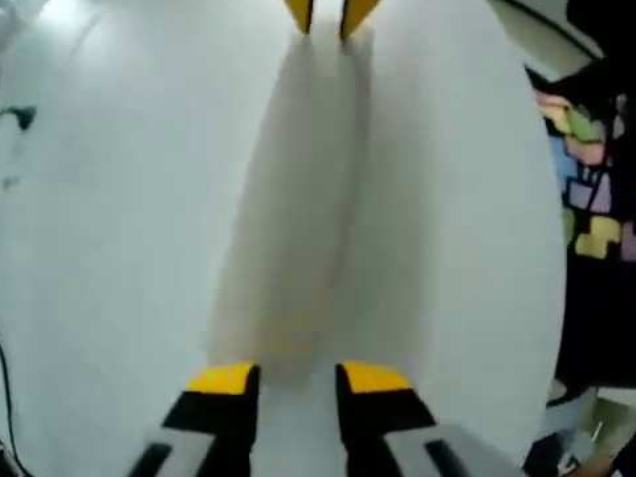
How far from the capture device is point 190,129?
17.3 centimetres

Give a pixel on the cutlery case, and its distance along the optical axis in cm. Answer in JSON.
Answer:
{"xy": [298, 194], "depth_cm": 15.3}

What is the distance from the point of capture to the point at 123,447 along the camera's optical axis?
133 millimetres

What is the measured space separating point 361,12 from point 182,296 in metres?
0.21

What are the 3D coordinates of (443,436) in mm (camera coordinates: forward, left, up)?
(57, -36, -54)

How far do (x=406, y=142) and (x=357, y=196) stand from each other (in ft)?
0.18

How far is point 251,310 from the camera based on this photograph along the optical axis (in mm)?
144

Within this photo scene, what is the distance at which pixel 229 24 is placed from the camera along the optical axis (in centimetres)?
19.2

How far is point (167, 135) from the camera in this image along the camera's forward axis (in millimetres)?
173

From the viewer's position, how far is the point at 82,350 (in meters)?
0.15

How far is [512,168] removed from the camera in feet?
0.55

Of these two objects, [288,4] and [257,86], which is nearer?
[288,4]

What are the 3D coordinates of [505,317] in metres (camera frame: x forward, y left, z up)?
(0.150, -0.127, -0.052)

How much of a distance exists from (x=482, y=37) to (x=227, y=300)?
0.34 metres

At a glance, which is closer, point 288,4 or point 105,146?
point 288,4

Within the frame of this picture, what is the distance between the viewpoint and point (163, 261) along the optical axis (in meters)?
0.16

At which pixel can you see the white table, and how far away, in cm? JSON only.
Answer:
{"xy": [119, 233], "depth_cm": 16.1}

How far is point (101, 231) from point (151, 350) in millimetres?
97
